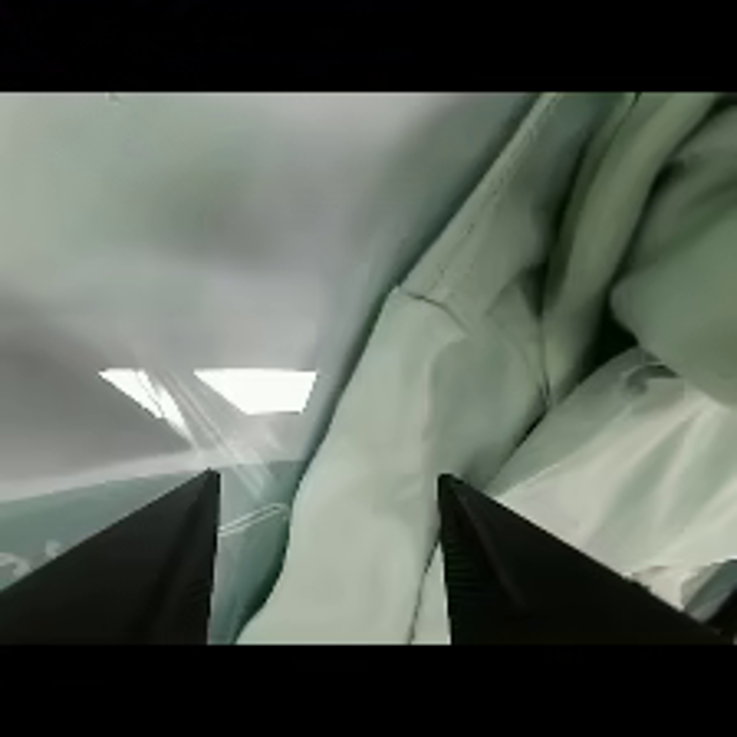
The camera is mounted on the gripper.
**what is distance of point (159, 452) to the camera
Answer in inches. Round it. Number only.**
7

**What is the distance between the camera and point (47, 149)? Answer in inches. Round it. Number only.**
5

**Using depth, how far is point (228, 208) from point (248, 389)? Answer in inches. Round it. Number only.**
2

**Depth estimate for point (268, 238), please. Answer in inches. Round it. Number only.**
6

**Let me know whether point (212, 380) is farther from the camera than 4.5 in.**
Yes

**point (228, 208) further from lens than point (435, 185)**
No

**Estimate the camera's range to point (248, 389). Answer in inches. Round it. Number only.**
7

